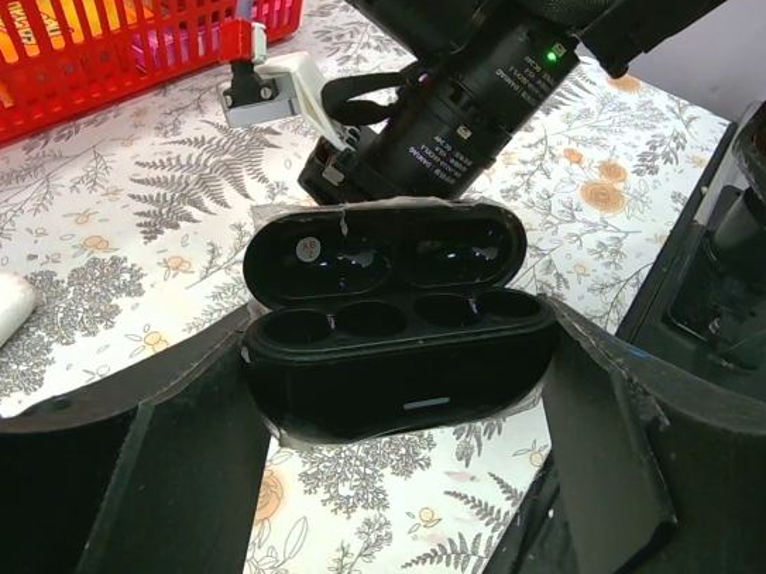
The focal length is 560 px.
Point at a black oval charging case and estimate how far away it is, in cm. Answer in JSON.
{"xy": [394, 333], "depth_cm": 11.4}
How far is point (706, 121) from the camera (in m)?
0.60
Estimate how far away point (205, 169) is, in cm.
44.4
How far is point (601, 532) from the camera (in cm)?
9.9
